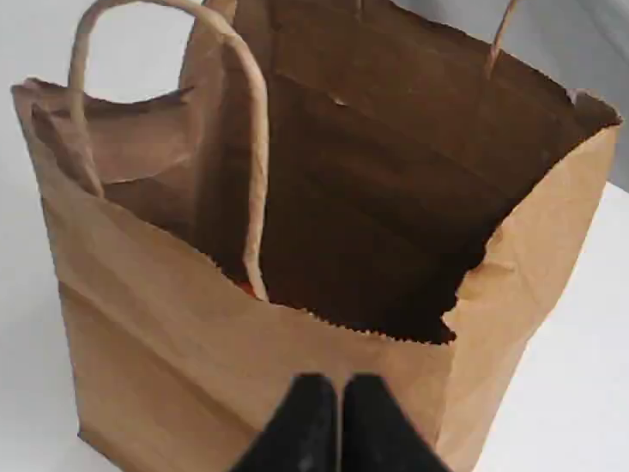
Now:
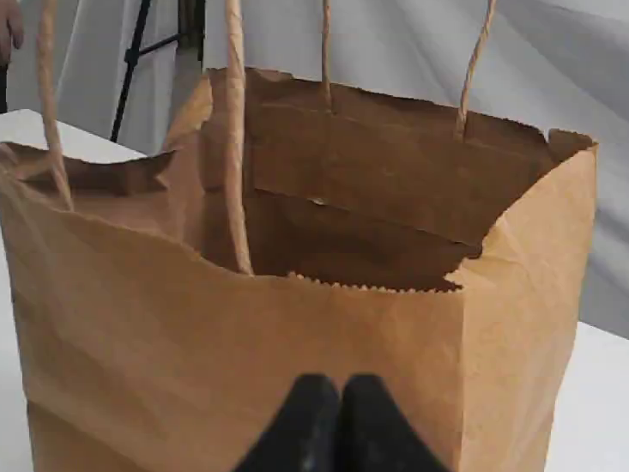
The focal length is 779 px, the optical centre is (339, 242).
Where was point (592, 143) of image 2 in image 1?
[616, 120]
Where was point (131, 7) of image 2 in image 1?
out of view
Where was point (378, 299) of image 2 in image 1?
[378, 343]
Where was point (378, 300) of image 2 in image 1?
[379, 344]
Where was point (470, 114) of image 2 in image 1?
[502, 54]
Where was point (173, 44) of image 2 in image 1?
out of view
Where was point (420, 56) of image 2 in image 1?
out of view
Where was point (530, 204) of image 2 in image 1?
[540, 199]
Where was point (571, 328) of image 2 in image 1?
[562, 284]
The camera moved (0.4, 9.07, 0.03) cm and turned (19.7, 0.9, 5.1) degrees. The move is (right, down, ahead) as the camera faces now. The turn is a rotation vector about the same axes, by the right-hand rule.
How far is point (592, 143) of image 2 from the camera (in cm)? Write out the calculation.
Match in image 1: (616, 120)
Lens distortion: small
With the camera's turn undone = (616, 120) rotated by (-19.7, -0.9, -5.1) degrees = (602, 366)
Disparity in y = 366 - 143 = 223 px
Pixels from centre = 366 - 242 = 124 px
Depth = (focal length * move down - pixels from centre * move ahead) / disparity = (779 * 9.07 - 124 * 0.03) / 223 = (7065.53 - 3.72) / 223 = 7061.81 / 223 = 31.7 cm
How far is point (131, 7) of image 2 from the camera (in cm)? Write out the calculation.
Match in image 1: out of view, so can't triangulate
Depth by eye: about 215.2 cm
